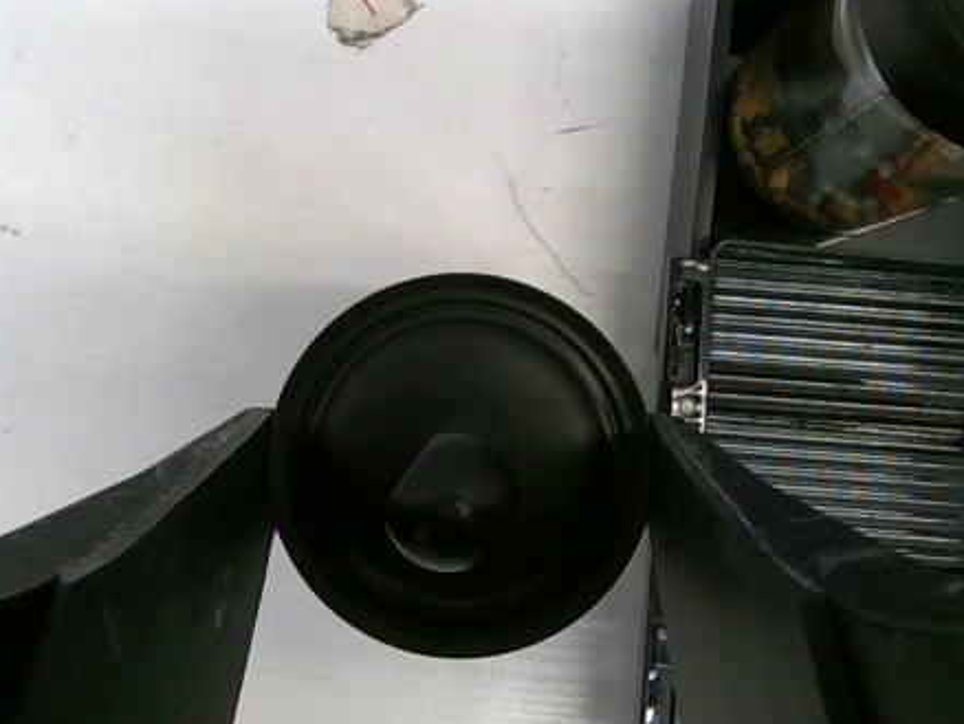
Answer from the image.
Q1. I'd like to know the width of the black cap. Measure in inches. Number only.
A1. 2.3

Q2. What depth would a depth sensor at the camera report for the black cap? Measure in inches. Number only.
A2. 4.6

